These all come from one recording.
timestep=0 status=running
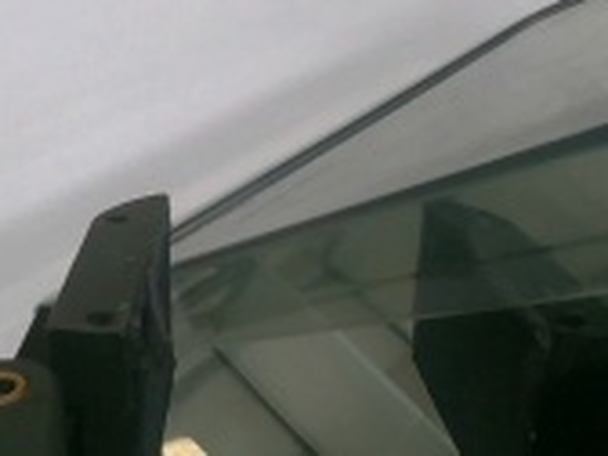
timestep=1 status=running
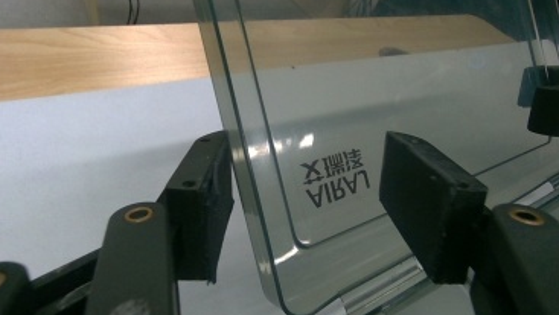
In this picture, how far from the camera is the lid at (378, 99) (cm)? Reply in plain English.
Maybe 16.4 cm.
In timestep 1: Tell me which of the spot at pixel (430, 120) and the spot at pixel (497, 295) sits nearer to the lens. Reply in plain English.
The spot at pixel (497, 295).
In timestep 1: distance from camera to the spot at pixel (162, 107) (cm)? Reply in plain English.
It's roughly 17.8 cm from the lens.
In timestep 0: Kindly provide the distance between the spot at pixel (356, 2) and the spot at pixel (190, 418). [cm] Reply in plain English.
About 20.4 cm, straight-line.
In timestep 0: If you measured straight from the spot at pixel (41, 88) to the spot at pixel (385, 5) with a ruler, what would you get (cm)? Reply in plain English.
I'd say 15.7 cm.
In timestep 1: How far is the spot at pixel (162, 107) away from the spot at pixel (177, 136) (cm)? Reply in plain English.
I'd say 2.3 cm.
